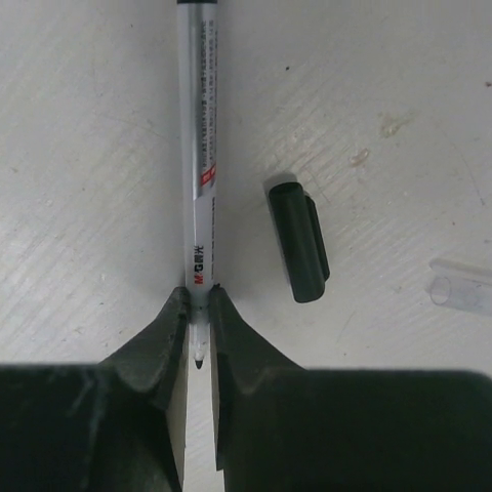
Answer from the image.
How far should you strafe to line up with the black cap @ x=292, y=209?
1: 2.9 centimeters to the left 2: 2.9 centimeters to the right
2
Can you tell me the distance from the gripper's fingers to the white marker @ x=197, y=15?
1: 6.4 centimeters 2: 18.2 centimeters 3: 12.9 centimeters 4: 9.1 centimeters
4
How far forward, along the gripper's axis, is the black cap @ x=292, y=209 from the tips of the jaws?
0.8 centimeters
